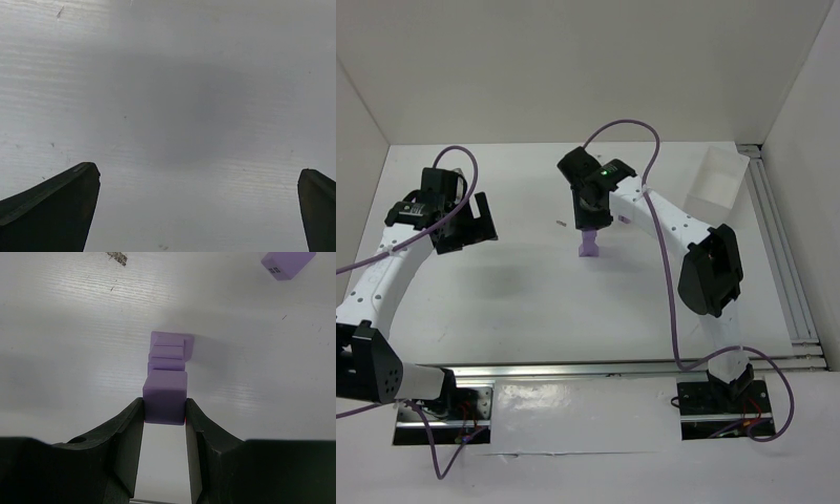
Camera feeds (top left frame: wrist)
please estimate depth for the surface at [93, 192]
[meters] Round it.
0.15 m
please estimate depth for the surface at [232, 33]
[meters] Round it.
0.29 m
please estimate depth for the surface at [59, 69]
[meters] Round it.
0.28 m
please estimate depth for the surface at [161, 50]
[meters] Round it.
0.29 m
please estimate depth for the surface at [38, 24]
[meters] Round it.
0.27 m
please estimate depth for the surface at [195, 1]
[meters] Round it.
0.28 m
